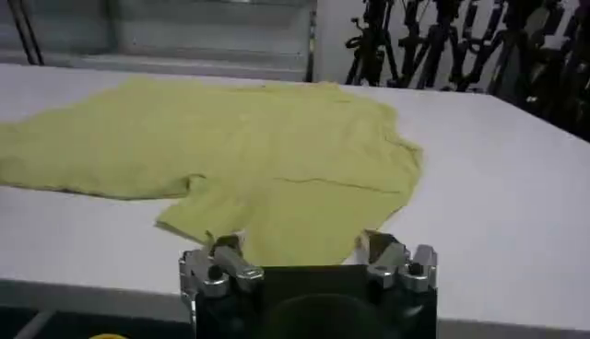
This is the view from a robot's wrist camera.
What's the distance from my viewpoint to the surface at (489,216), in mm? Answer in a sentence. Answer: The depth at the surface at (489,216) is 266mm.
Please report how much more distance separates the camera from the surface at (400,15) than from the surface at (417,75). [mm] Answer in a sentence. Answer: Compared with the surface at (417,75), the surface at (400,15) is farther from the lens by 193mm.
Need depth of the T-shirt at (277,147) from the camera. [mm] Answer in a sentence. Answer: The T-shirt at (277,147) has a depth from the camera of 369mm.
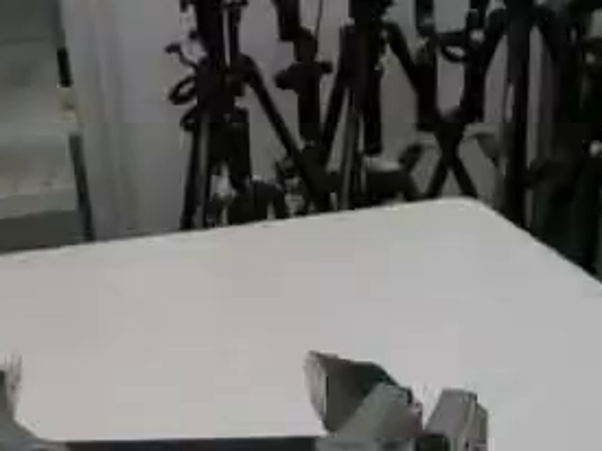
What's the distance from my viewpoint to the surface at (482,320), in mm? Answer in a sentence. Answer: The depth at the surface at (482,320) is 512mm.
Need depth of the surface at (585,9) from the camera. [mm] Answer in a sentence. Answer: The surface at (585,9) has a depth from the camera of 1209mm.
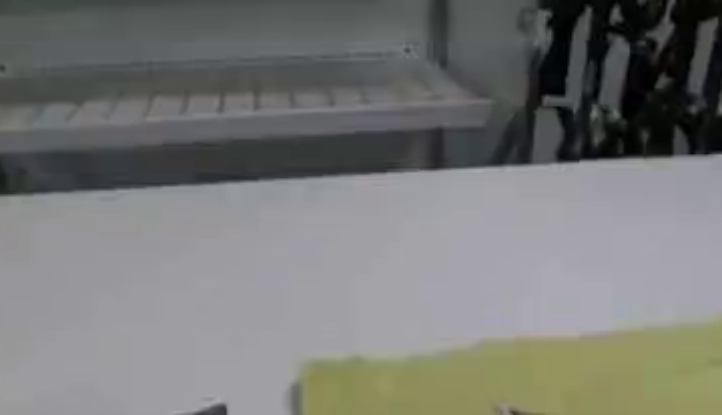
What's the distance from my viewpoint to the surface at (149,115), in mm? Answer in a sentence. Answer: The depth at the surface at (149,115) is 1001mm.
Need depth of the surface at (29,107) from the camera. [mm] Answer in a sentence. Answer: The surface at (29,107) has a depth from the camera of 1051mm.
